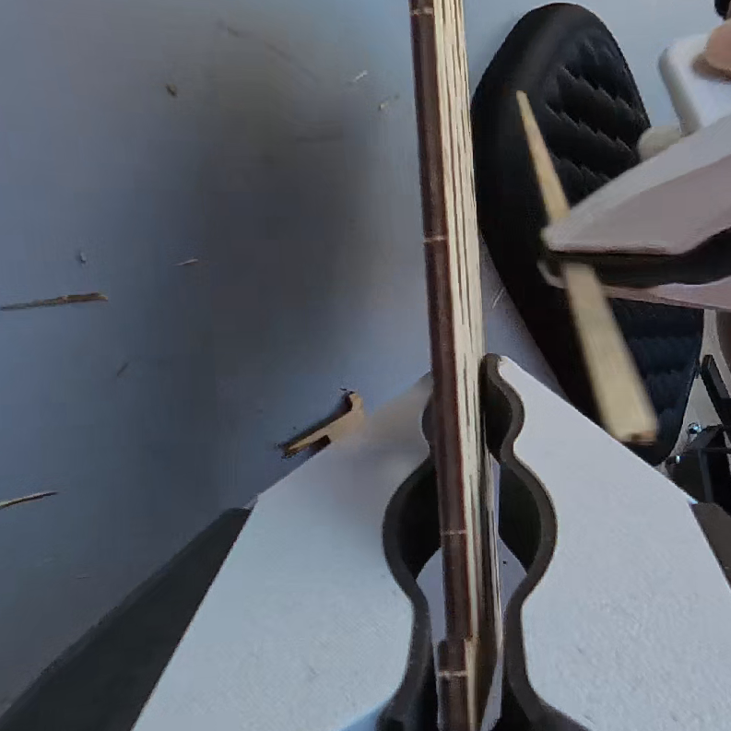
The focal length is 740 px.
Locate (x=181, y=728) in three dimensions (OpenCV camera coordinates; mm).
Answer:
(-16, 34, 70)

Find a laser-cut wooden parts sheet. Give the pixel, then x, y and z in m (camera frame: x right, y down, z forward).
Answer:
(435, 29), at (0.010, -0.039, 0.092)

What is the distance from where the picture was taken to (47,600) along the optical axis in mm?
137

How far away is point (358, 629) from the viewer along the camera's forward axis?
7.8 centimetres

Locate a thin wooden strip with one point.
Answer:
(594, 315)

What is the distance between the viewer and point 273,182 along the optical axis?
0.600 ft

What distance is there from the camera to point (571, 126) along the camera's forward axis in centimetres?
25.7

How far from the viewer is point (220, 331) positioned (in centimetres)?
16.9

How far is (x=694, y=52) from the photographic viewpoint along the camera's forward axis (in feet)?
0.573

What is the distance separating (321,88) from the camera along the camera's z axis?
198 millimetres

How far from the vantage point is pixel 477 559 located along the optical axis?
0.087m

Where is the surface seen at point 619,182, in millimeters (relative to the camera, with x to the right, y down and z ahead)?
(54, -38, 152)
